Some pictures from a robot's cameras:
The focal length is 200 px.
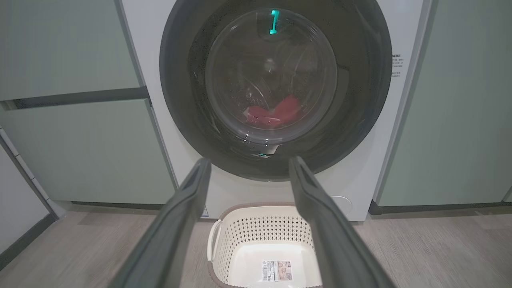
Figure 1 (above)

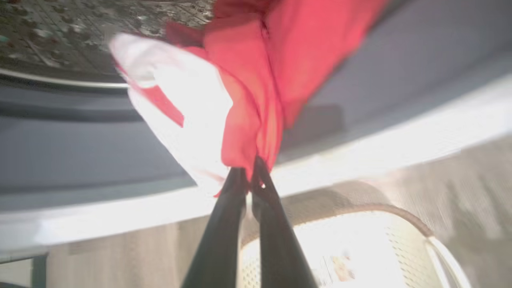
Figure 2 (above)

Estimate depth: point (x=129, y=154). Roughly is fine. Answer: It's 15 cm away.
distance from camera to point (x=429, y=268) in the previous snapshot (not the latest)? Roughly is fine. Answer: Its depth is about 55 cm.
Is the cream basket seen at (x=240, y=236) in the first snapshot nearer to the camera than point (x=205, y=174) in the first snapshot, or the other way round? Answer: Point (x=205, y=174) in the first snapshot is in front.
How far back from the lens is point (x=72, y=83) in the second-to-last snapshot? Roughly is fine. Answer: Roughly 52 cm from the viewpoint.
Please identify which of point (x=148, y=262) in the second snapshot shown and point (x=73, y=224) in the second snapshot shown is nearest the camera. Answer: The nearer one is point (x=73, y=224) in the second snapshot shown.
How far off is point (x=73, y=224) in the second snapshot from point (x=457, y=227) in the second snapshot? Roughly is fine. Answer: Somewhere around 65 cm.
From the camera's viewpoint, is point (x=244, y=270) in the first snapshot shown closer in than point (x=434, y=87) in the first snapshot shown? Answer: No.
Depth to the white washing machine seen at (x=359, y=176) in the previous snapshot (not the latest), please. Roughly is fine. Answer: I'd estimate 58 cm.
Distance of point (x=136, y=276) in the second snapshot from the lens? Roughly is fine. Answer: About 50 cm from the camera.
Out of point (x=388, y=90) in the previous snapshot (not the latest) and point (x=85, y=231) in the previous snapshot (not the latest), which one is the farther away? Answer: That would be point (x=85, y=231) in the previous snapshot (not the latest).
